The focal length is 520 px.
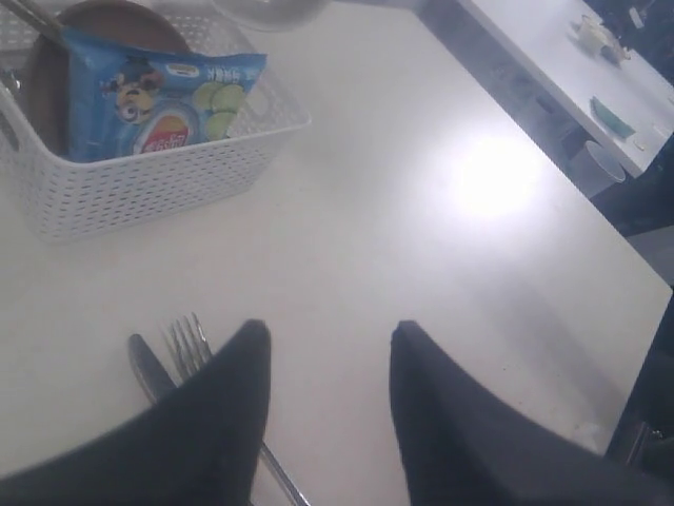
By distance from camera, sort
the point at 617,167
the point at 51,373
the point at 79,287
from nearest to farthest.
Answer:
the point at 51,373, the point at 79,287, the point at 617,167

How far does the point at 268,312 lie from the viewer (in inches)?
16.48

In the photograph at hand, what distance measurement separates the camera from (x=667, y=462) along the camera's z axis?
1.576ft

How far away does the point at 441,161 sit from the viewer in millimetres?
732

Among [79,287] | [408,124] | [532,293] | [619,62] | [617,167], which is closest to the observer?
[79,287]

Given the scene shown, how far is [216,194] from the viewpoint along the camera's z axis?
1.430 feet

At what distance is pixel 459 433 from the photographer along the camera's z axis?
7.1cm

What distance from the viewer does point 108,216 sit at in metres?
0.36

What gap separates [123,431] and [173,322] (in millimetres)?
318

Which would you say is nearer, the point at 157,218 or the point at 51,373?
the point at 51,373

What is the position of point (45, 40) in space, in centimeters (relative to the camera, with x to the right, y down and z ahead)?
(-17.0, -11.1, 30.6)

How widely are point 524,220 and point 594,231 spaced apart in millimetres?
182

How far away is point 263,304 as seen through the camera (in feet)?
1.38

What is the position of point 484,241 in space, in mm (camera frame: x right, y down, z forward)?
(188, 15, 656)

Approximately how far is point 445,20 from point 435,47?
1.893 ft

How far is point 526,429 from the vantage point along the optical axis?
7.3 centimetres

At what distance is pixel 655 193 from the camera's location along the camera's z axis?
1835mm

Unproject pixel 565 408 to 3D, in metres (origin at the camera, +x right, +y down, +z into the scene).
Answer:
(0.233, 0.182, 0.533)

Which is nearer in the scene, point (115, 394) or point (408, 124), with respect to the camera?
point (115, 394)

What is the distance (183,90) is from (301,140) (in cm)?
27.0

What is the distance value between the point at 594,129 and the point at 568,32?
655 millimetres

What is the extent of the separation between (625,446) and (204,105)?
0.51 metres

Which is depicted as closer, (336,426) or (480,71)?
(336,426)
